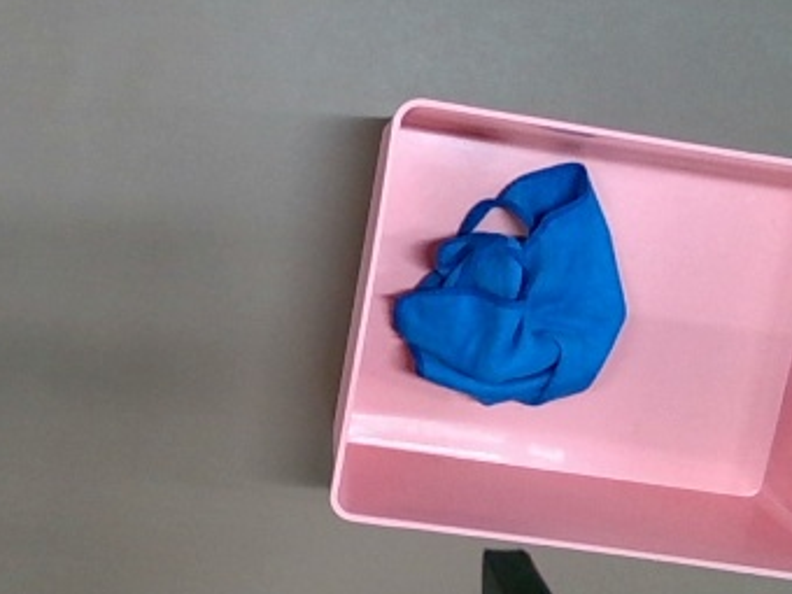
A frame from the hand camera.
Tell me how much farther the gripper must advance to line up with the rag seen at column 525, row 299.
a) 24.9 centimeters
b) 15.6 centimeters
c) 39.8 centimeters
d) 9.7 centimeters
c)
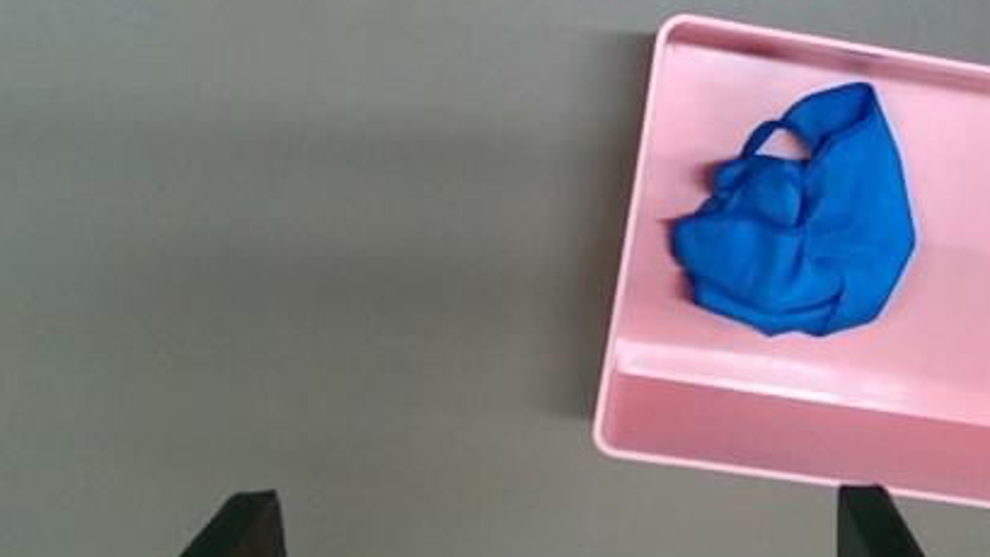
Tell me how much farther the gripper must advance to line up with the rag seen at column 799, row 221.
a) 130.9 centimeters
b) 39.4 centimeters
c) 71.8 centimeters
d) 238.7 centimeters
b)
